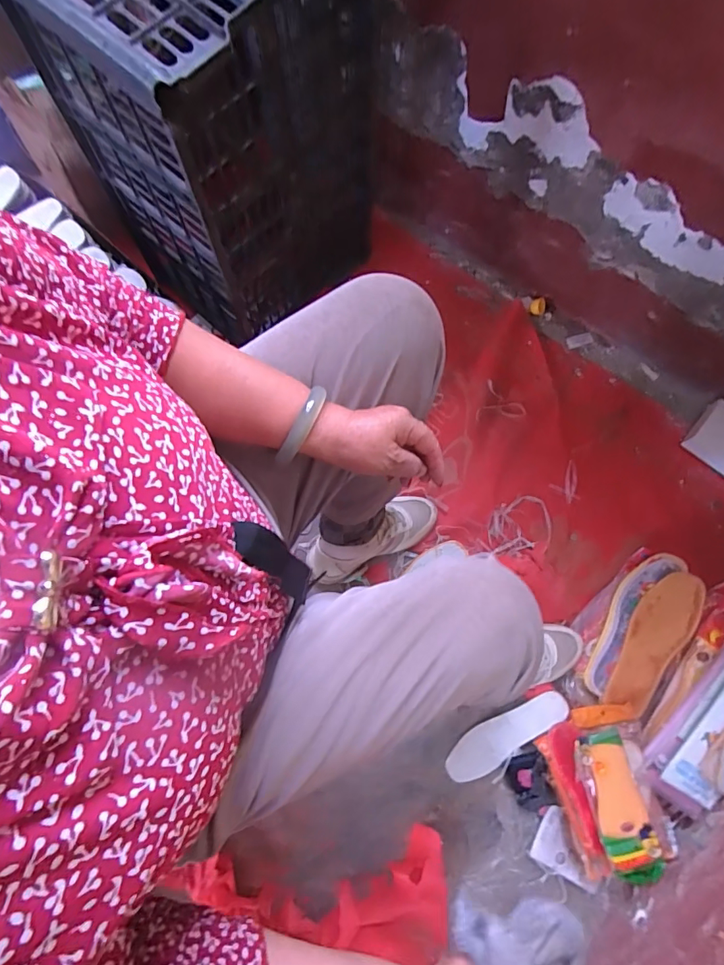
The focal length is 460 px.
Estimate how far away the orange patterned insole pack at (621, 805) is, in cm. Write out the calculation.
Opposite edges: (591, 732), (647, 883)
Actual size: about 23.8 cm
Size in the image = sqrt((647 - 591)^2 + (883 - 732)^2) = 161 px
Distance from the camera = focal length * actual size / size in the image = 460 * 23.8 / 161 = 68.0 cm
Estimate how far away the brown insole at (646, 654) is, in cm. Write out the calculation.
Opposite edges: (689, 572), (614, 707)
Actual size: about 24.1 cm
Size in the image = sqrt((689 - 614)^2 + (707 - 572)^2) = 154 px
Distance from the camera = focal length * actual size / size in the image = 460 * 24.1 / 154 = 72.0 cm
